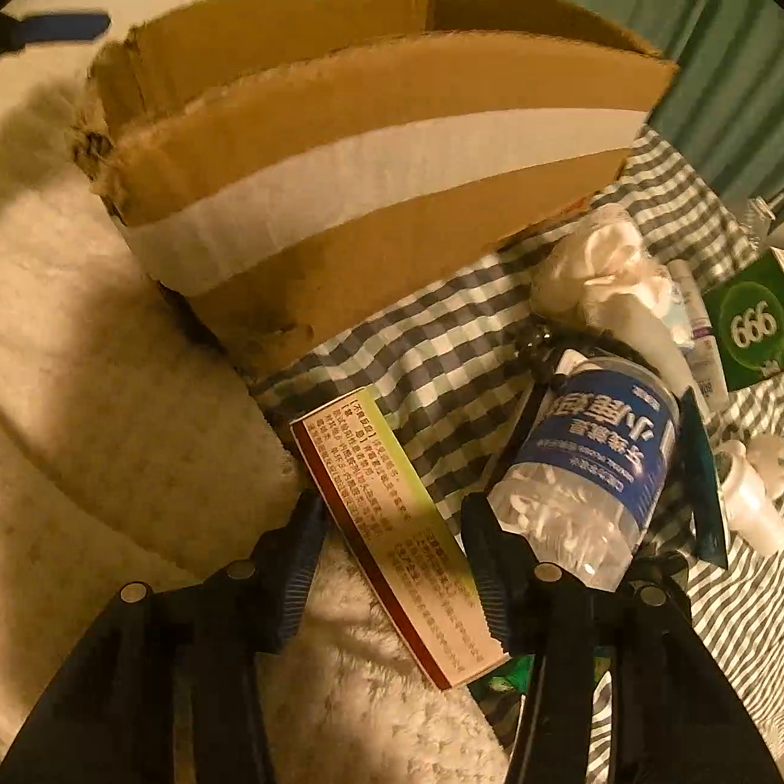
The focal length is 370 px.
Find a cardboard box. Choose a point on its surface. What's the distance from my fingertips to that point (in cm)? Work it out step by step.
Where the fingertips would meet: at (395, 507), depth ≈ 12.9 cm
Cardboard box: at (360, 445), depth ≈ 12.6 cm
Forward = object depth - fingertip depth = 12.6 - 12.9 = -0.3 cm
Right of the fingertips ≈ -1.2 cm
Down from the fingertips ≈ -2.3 cm
Total distance = sqrt(forward^2 + right^2 + down^2) = sqrt((-0.3)^2 + (-1.2)^2 + (-2.3)^2) = 2.6 cm
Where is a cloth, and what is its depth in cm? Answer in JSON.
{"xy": [447, 382], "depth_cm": 18.7}
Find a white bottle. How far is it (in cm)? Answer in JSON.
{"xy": [581, 488], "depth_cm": 11.2}
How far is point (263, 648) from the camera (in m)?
0.063
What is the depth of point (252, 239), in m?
0.086
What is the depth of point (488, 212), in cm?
14.3
